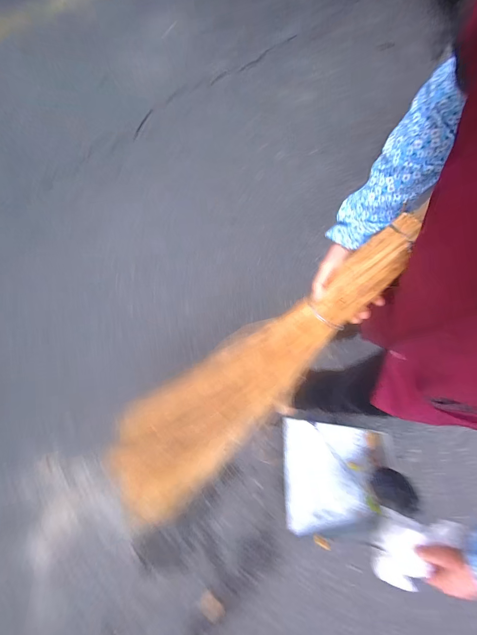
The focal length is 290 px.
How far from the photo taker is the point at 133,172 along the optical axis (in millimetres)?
1582

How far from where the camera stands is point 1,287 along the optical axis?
1.403 m

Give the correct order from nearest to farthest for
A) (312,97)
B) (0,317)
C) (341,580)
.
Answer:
(341,580), (0,317), (312,97)

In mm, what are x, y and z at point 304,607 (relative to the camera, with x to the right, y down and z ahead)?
(243, 1065, 1064)

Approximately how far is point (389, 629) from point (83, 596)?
1145 mm

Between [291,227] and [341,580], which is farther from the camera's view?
[291,227]

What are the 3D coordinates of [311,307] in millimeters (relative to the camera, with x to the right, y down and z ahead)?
(119, -17, 472)

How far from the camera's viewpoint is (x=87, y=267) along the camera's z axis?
1542mm

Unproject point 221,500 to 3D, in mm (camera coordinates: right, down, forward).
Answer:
(-67, 705, 1116)

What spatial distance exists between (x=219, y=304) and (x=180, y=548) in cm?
99.4

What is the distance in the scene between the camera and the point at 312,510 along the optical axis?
0.962m

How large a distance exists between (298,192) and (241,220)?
31.9cm

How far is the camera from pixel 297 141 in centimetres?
151.1

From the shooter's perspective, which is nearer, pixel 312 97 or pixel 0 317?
pixel 0 317

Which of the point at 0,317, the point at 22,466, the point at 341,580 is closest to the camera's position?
the point at 341,580

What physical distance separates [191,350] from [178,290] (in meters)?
0.298

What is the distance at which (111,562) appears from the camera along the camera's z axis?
3.739 ft

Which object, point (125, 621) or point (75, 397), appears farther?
point (75, 397)

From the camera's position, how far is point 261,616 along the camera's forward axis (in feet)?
3.477

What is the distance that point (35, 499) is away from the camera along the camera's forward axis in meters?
1.223

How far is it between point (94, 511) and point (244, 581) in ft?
2.127

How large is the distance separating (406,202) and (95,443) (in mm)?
1480

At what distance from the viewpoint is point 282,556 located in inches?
43.20
